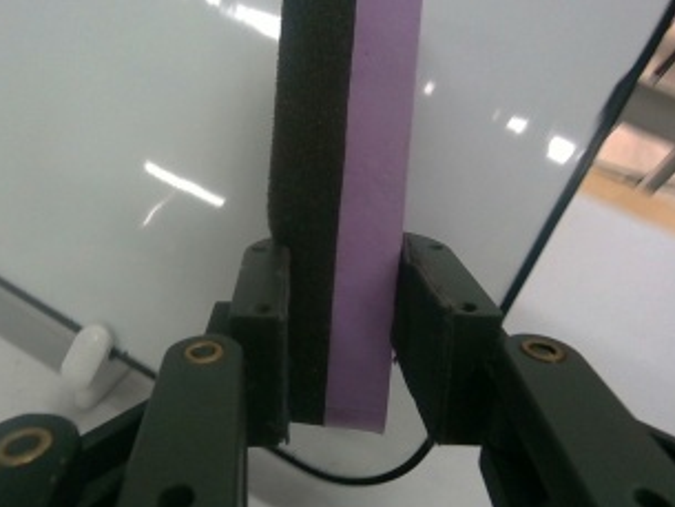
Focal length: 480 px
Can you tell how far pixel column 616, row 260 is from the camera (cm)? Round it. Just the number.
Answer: 33
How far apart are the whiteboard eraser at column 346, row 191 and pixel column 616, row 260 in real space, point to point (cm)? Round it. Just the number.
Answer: 30
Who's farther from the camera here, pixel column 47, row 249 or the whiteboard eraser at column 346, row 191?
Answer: pixel column 47, row 249
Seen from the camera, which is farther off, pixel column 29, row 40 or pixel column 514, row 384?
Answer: pixel column 29, row 40
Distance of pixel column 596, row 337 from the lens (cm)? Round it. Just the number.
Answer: 28
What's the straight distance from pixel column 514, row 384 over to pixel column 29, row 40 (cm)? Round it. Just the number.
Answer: 18
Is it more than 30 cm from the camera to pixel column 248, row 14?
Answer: No
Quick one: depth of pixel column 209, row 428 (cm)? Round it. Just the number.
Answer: 5
